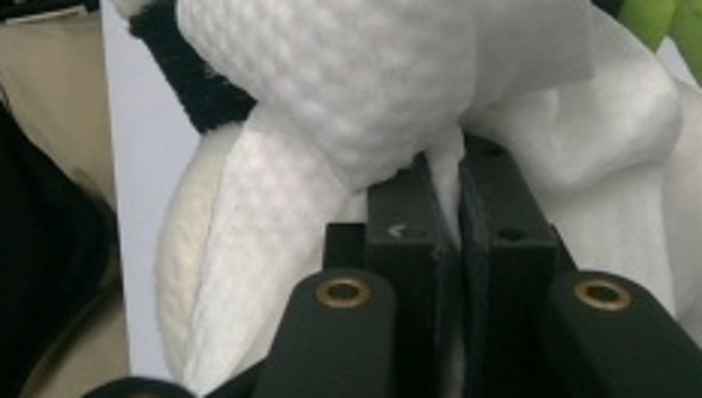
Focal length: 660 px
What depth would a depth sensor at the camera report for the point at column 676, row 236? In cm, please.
11.7
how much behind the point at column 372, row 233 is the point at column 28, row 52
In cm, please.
29.4
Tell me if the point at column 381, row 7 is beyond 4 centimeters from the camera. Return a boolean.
true
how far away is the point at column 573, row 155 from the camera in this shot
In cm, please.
10.4
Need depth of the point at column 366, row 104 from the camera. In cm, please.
8.5
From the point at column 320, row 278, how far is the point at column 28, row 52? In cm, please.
36.3
